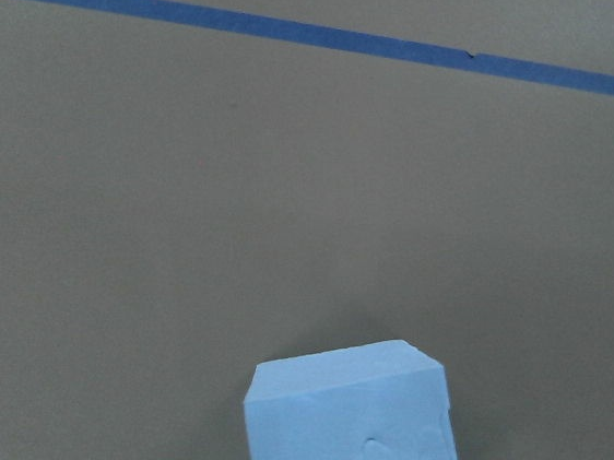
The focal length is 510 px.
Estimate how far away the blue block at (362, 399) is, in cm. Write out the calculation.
Actual span ~ 6.1 cm
Edges: (245, 399), (448, 399)
Apparent span = 448 - 245 = 203 px
Depth = focal length * actual span / apparent span = 510 * 6.1 / 203 = 15.3 cm
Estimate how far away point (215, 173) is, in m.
0.218
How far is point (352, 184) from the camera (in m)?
0.224
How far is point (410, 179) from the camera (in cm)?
22.7
